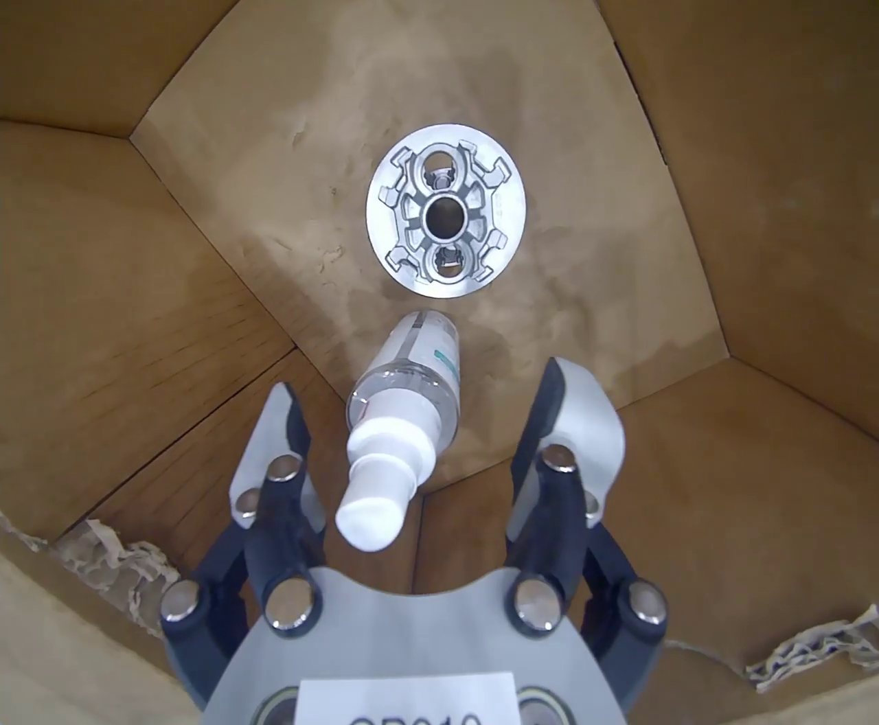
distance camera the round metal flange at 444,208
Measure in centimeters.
About 15.8cm
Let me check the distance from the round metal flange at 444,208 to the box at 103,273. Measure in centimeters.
About 14.6cm
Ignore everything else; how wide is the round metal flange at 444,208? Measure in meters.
About 0.078m
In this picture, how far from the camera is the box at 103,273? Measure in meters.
About 0.126m
